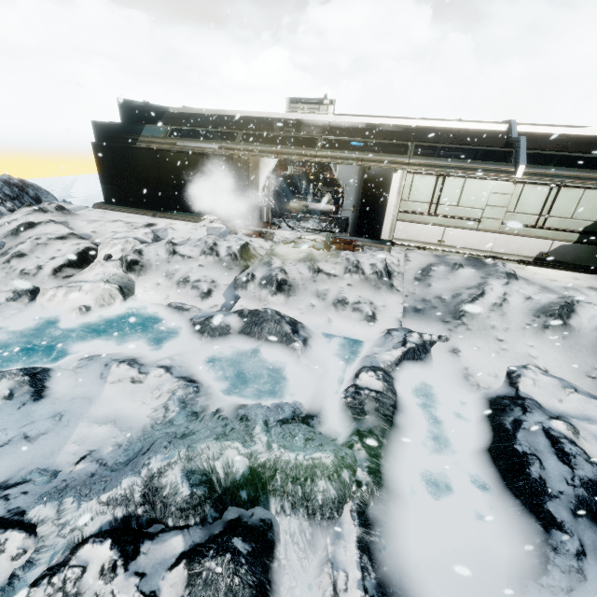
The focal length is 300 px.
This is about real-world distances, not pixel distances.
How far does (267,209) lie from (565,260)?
38.0ft

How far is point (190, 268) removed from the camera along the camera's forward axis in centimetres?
973

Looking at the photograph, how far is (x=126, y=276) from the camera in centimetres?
947

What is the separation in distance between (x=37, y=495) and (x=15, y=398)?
2.25 meters

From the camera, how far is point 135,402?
5.57 metres

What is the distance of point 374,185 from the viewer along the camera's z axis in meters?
11.6

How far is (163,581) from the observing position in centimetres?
312

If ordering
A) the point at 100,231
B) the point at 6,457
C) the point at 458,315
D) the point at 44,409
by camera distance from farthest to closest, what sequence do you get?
the point at 100,231
the point at 458,315
the point at 44,409
the point at 6,457

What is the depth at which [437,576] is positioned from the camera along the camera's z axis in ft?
12.3

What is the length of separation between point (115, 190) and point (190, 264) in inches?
339

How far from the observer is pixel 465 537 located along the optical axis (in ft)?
13.6

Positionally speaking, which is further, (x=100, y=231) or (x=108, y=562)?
(x=100, y=231)

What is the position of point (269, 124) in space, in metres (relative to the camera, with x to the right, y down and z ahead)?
(-1.37, -8.10, 13.90)

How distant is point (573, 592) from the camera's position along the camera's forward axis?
353 centimetres

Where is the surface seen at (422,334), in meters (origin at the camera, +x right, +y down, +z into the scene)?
(3.28, 0.95, 7.91)

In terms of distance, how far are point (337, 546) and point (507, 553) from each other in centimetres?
236

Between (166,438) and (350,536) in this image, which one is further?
(166,438)

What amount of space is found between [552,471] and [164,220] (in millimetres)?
14840

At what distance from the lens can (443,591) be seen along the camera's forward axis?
3623mm

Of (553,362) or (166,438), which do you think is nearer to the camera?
(166,438)

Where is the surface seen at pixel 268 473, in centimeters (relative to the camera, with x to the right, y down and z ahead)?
(-43, 249, 425)

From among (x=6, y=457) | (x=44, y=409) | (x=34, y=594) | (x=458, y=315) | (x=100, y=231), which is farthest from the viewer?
(x=100, y=231)

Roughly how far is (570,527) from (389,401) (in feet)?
9.25
